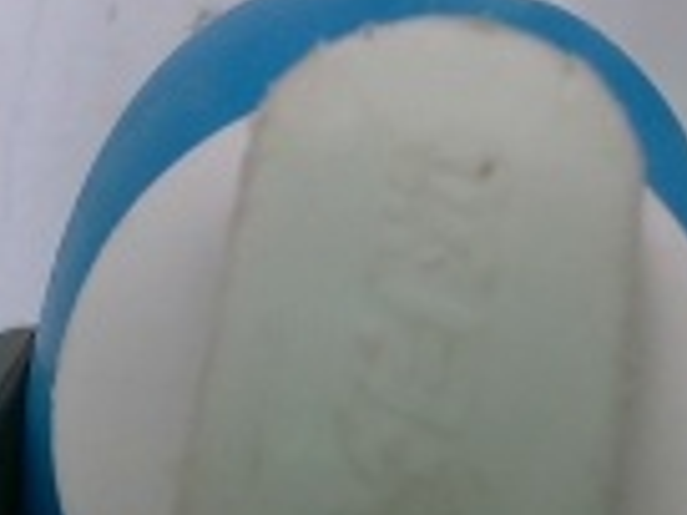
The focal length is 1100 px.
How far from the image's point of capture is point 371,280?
0.065 m

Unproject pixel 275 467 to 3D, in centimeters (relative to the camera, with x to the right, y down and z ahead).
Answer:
(-0.4, 1.3, 6.5)

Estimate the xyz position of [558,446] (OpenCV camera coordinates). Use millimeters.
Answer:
(13, 11, 66)

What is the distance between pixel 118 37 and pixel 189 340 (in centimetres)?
33.1

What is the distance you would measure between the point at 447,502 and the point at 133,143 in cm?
3.6

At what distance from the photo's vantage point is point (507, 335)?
6.6 cm

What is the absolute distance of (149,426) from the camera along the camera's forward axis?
69 mm

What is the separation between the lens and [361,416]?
65 millimetres

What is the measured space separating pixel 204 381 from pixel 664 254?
31mm

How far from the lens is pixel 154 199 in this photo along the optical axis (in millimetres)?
72

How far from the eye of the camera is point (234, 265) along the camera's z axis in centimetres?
6.6

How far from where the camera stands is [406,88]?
2.67 inches

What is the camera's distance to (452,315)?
0.214ft

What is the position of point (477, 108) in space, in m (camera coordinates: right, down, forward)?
(0.008, -0.009, 0.067)

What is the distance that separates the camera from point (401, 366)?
0.065 m

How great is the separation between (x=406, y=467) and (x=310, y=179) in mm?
18
